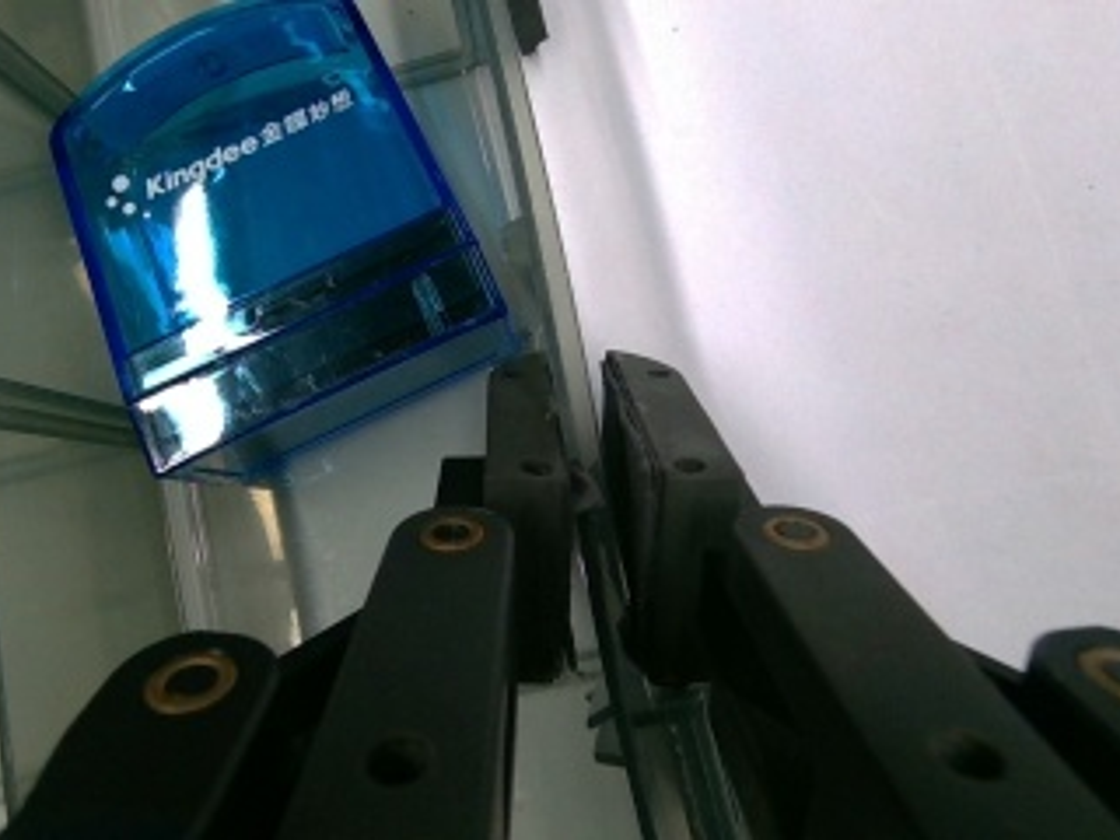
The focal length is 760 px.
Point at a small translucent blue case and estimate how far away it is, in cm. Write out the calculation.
Pixel: (295, 288)
Edge pixels: (98, 306), (430, 148)
Size in the image = √((430 − 98)² + (306 − 148)²) = 368 px
Actual size ≈ 4.9 cm
Depth = focal length × actual size / size in the image = 760 × 4.9 / 368 = 10.1 cm
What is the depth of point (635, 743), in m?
0.078
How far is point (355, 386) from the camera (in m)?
0.098
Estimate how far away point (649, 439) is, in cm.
8.1
